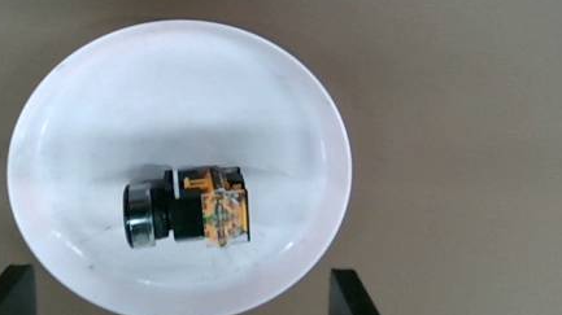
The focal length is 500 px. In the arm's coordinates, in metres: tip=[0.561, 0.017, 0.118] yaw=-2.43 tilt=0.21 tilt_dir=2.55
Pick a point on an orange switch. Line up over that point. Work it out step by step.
Orange switch: at (187, 210)
Spot straight below the gripper: (185, 135)
Error right in the picture ≈ -0.001 m
Error up in the picture ≈ -0.031 m
Picture right, in the arm's axes = (cos(yaw), sin(yaw)) = (cos(-2.43), sin(-2.43)) = (-0.757, -0.653)
Picture up, in the arm's axes = (-sin(yaw), cos(yaw)) = (0.653, -0.757)
Move = error right × picture right + error up × picture up = -0.001 × (-0.757, -0.653) + (-0.031) × (0.653, -0.757) = (-0.019, 0.024) m
New position = tip + move = (0.561, 0.017) + (-0.019, 0.024) = (0.542, 0.041) m
Distance to move = √((-0.019)² + 0.024²) = 0.031 m
Lined up before moving (within 0.02 m)? 0.031 ≥ 0.02, so no
